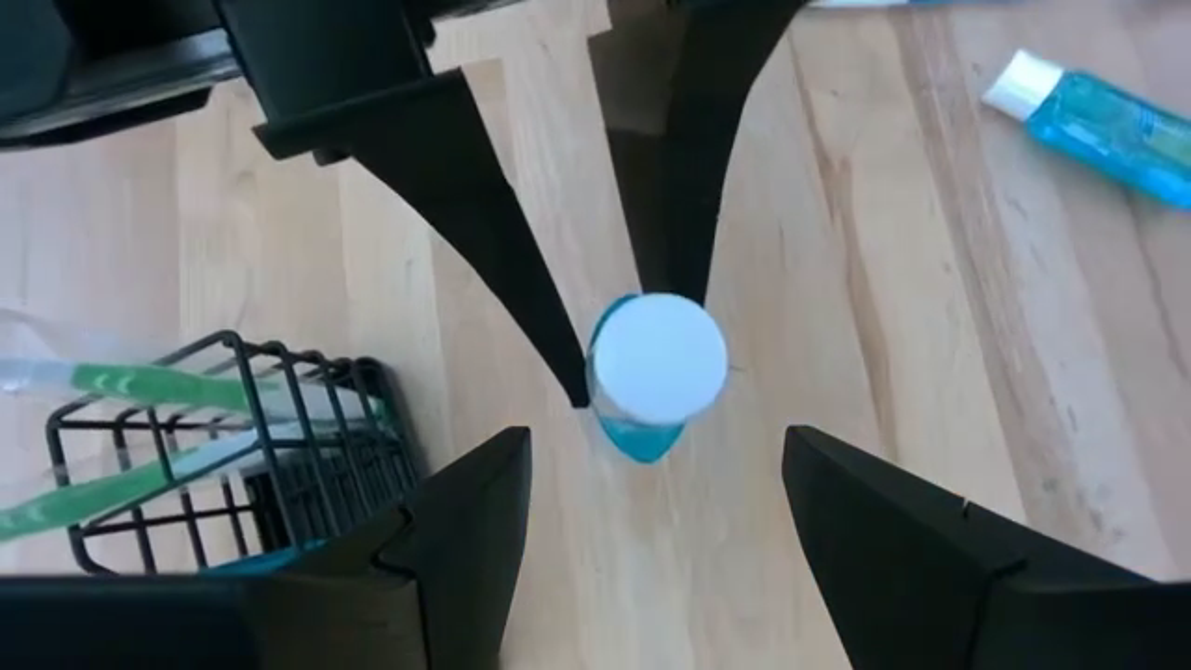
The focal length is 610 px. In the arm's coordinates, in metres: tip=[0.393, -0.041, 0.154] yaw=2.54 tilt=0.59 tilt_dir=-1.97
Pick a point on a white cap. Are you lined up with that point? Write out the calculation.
White cap: at (659, 350)
Where the gripper would land: (656, 445)
Error right in the image ≈ 0.002 m
Error up in the image ≈ 0.015 m
Image right, in the arm's axes = (cos(yaw), sin(yaw)) = (cos(2.54), sin(2.54)) = (-0.824, 0.566)
Image up, in the arm's axes = (-sin(yaw), cos(yaw)) = (-0.566, -0.824)
Move = error right × image right + error up × image up = 0.002 × (-0.824, 0.566) + 0.015 × (-0.566, -0.824) = (-0.010, -0.011) m
Goal = tip + move = (0.393, -0.041) + (-0.010, -0.011) = (0.383, -0.052) m
Length of the move = √((-0.010)² + (-0.011)²) = 0.015 m
Lined up (within 0.02 m)? 0.015 < 0.02, so yes
